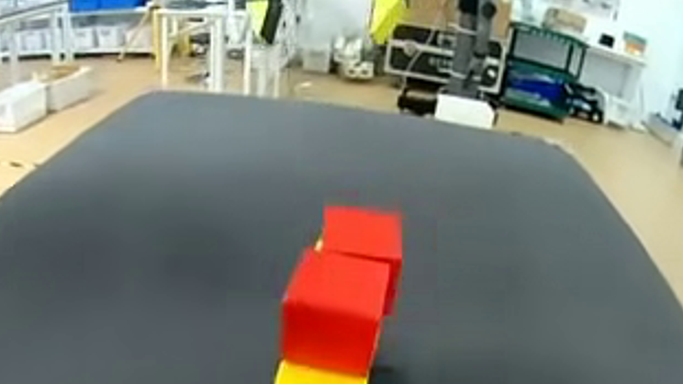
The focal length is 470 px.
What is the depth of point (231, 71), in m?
3.364
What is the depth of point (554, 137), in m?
3.207
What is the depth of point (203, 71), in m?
3.521
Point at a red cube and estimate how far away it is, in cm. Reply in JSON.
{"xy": [334, 299], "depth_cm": 14.3}
